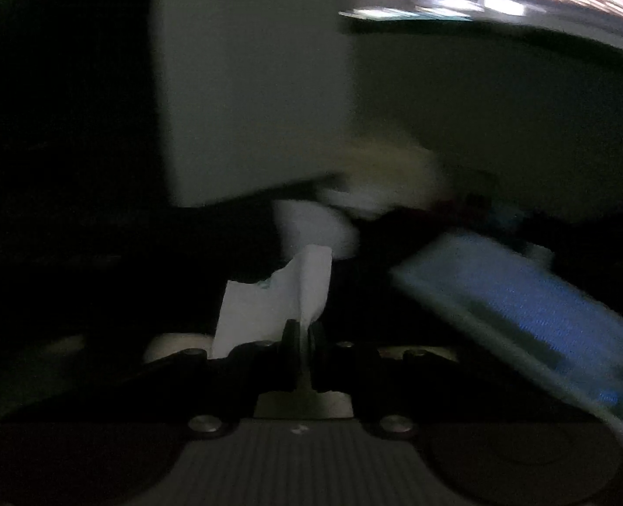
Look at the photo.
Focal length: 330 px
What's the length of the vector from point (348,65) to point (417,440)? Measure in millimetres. Approx. 731 mm
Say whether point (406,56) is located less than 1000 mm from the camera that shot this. Yes
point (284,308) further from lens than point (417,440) Yes
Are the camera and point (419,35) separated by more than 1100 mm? No
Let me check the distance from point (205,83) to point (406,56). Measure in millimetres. Approx. 649 mm
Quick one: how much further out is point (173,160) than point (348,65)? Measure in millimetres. Approx. 417 mm
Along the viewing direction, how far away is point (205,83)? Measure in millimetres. Approx. 886 mm
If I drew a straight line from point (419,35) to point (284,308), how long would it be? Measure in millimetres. Approx. 570 mm
